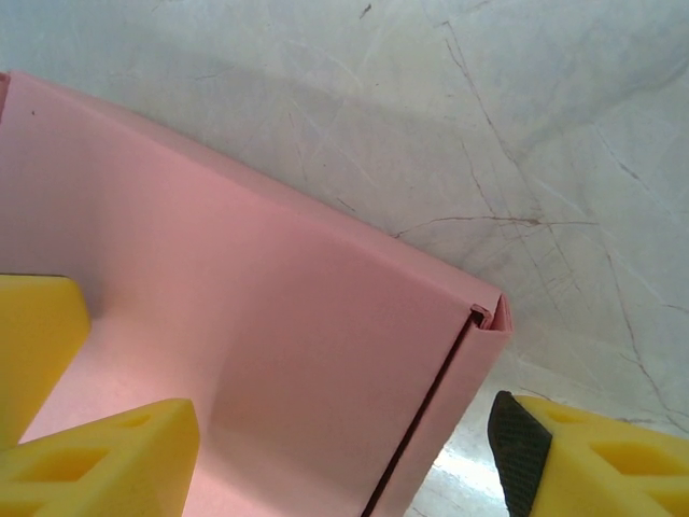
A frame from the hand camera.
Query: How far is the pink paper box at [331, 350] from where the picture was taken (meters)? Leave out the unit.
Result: 0.087
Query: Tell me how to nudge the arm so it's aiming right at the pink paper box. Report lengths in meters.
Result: left: 0.003, up: 0.017
